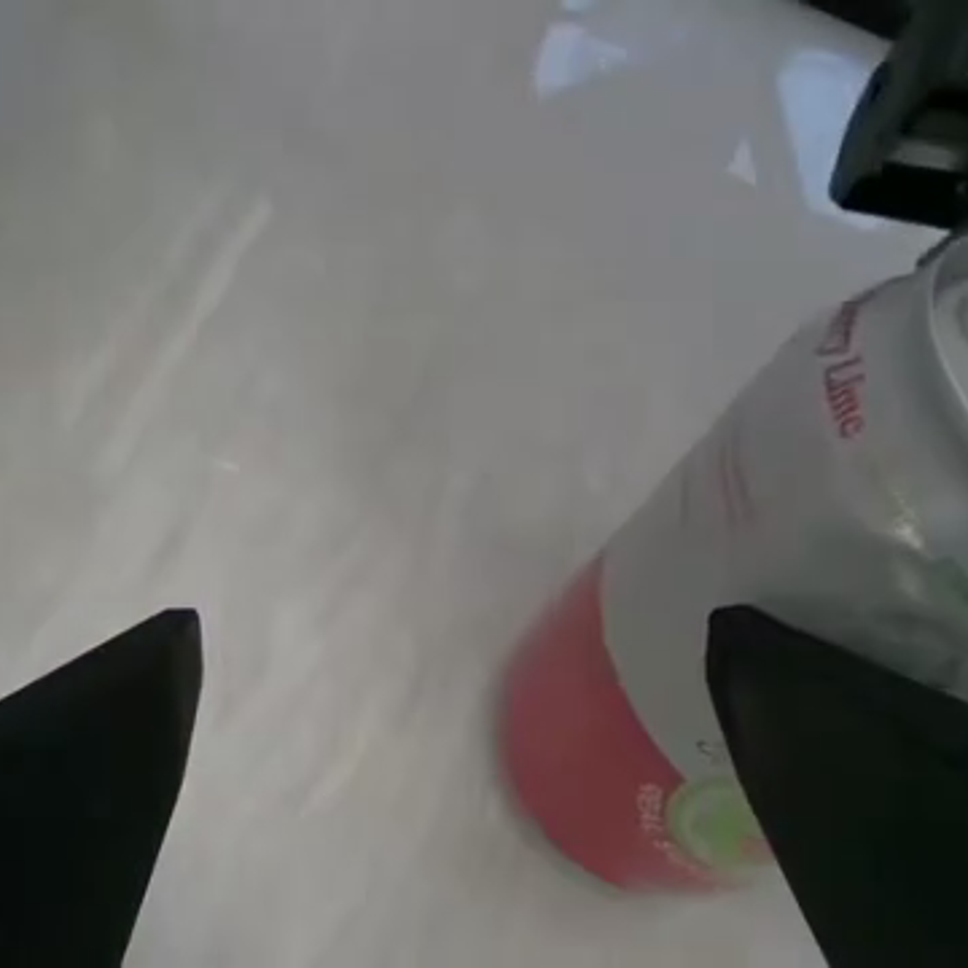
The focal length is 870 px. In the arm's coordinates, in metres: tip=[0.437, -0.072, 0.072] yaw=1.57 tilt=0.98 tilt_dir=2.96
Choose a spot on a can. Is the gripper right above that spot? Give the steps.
Can: pixel (950, 485)
Going straight down, the gripper lands at: (323, 816)
Error right in the image ≈ 0.043 m
Error up in the image ≈ 0.006 m
Image right, in the arm's axes = (cos(yaw), sin(yaw)) = (cos(1.57), sin(1.57)) = (0.001, 1.000)
Image up, in the arm's axes = (-sin(yaw), cos(yaw)) = (-1.000, 0.001)
Move = error right × image right + error up × image up = 0.043 × (0.001, 1.000) + 0.006 × (-1.000, 0.001) = (-0.006, 0.043) m
Goal = tip + move = (0.437, -0.072) + (-0.006, 0.043) = (0.431, -0.029) m
Distance to move = √((-0.006)² + 0.043²) = 0.043 m
Lined up (within 0.02 m)? 0.043 ≥ 0.02, so no
